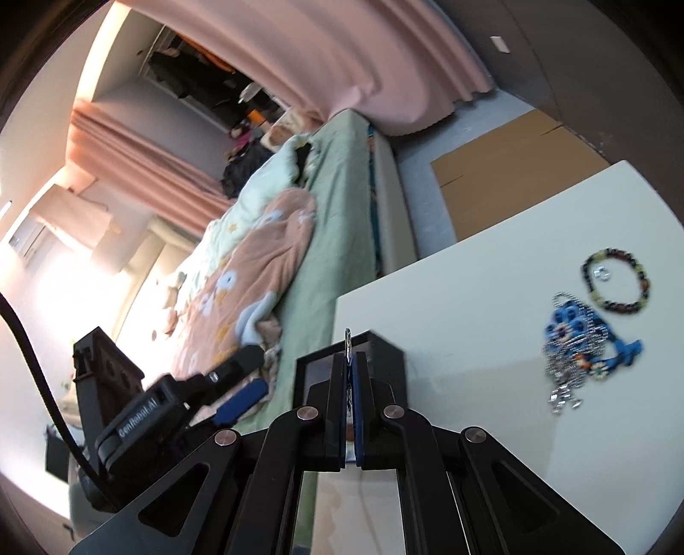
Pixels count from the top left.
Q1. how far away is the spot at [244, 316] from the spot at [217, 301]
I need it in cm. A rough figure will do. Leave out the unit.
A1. 16

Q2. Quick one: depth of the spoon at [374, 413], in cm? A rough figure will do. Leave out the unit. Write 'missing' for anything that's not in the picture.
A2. missing

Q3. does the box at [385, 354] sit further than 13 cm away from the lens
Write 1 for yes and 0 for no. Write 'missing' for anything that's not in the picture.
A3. 1

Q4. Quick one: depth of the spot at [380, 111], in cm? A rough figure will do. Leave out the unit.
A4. 112

